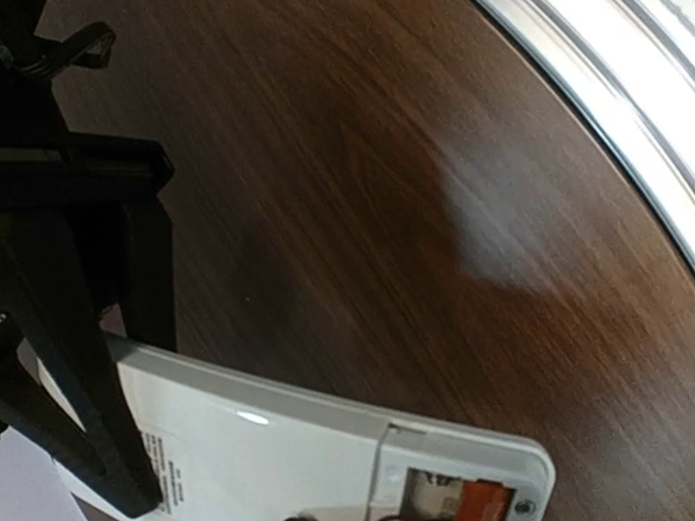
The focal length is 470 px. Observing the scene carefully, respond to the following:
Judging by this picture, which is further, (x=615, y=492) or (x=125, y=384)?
(x=615, y=492)

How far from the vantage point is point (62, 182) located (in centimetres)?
10.0

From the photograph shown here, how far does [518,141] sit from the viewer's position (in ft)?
0.603

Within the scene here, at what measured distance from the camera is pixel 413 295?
218mm

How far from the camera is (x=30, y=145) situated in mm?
99

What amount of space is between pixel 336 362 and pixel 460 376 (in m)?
0.069

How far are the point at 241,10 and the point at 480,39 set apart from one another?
145mm

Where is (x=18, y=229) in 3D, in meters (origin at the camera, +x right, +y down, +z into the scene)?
(-0.070, -0.008, 0.084)

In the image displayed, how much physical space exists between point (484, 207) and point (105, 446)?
0.547 feet

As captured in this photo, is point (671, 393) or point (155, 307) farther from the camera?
point (671, 393)

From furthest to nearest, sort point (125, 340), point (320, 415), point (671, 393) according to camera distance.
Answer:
point (671, 393)
point (125, 340)
point (320, 415)

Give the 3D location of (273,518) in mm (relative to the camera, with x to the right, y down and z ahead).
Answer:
(-17, 57, 92)

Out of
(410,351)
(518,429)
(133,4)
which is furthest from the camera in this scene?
(133,4)

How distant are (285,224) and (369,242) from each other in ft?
0.167

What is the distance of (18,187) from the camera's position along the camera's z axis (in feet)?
0.286

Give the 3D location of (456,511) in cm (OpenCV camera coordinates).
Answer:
(2.2, 4.9, 8.2)

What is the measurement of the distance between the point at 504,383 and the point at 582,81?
0.136 meters

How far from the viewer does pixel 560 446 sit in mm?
189

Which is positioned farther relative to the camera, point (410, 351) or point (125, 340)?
point (410, 351)

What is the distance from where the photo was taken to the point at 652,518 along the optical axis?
0.167 metres

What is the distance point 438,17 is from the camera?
0.630ft

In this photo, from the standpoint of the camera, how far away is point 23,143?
97 mm

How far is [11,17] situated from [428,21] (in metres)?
0.169
